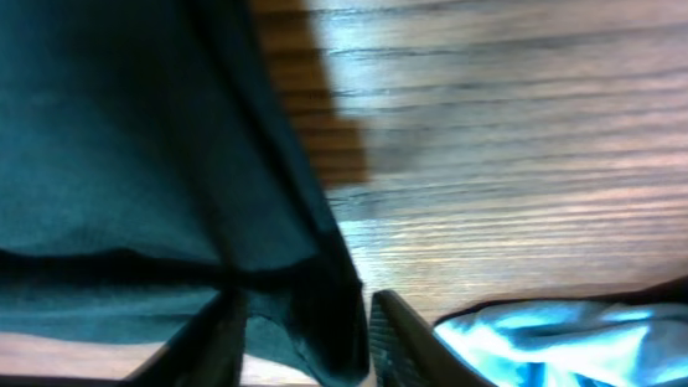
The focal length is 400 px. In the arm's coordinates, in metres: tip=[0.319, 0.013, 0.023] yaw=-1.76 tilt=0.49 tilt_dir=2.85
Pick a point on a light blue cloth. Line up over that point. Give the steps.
Light blue cloth: at (546, 342)
Spot straight below the gripper: (309, 243)
Error right in the picture ~ 0.088 m
Error up in the picture ~ -0.061 m
Picture right, in the arm's axes = (cos(yaw), sin(yaw)) = (cos(-1.76), sin(-1.76)) = (-0.188, -0.982)
Picture up, in the arm's axes = (-sin(yaw), cos(yaw)) = (0.982, -0.188)
Move = error right * picture right + error up * picture up = 0.088 * (-0.188, -0.982) + (-0.061) * (0.982, -0.188) = (-0.076, -0.075) m
New position = tip + move = (0.319, 0.013) + (-0.076, -0.075) = (0.243, -0.062) m
Distance to move = sqrt((-0.076)**2 + (-0.075)**2) = 0.107 m
Lined up before moving (within 0.02 m)? 0.107 >= 0.02, so no
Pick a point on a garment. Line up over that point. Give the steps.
Garment: at (118, 195)
Spot straight below the gripper: (309, 243)
Error right in the picture ~ -0.044 m
Error up in the picture ~ 0.018 m
Picture right, in the arm's axes = (cos(yaw), sin(yaw)) = (cos(-1.76), sin(-1.76)) = (-0.188, -0.982)
Picture up, in the arm's axes = (-sin(yaw), cos(yaw)) = (0.982, -0.188)
Move = error right * picture right + error up * picture up = -0.044 * (-0.188, -0.982) + 0.018 * (0.982, -0.188) = (0.026, 0.040) m
New position = tip + move = (0.319, 0.013) + (0.026, 0.040) = (0.345, 0.053) m
Distance to move = sqrt(0.026**2 + 0.040**2) = 0.048 m
Lined up before moving (within 0.02 m)? 0.048 >= 0.02, so no
